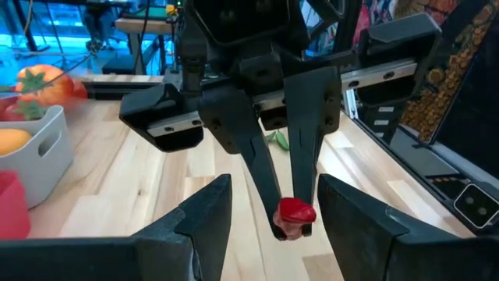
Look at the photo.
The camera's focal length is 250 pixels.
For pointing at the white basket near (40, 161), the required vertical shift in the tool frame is down.
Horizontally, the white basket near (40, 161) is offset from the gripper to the left.
